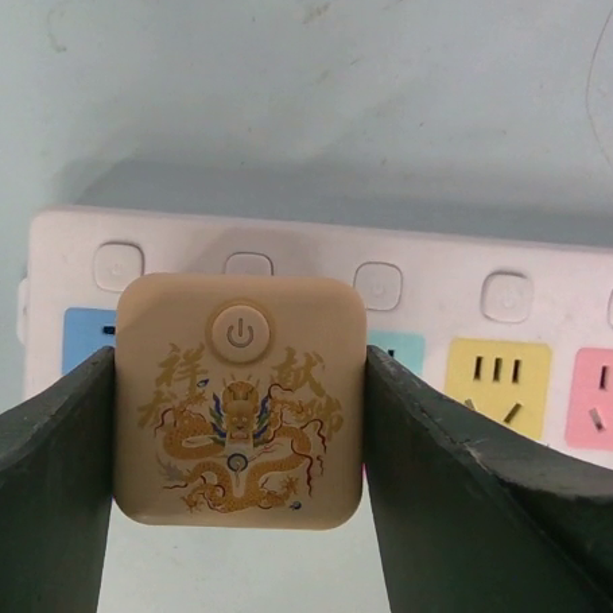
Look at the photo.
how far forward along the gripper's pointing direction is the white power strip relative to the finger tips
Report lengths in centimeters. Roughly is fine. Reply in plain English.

In the gripper's forward direction, the gap from the tips to the white power strip measures 3 centimetres.

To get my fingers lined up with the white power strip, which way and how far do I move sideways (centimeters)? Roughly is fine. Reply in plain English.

Seen from the wrist camera, the white power strip is offset from the fingertips by 9 centimetres right.

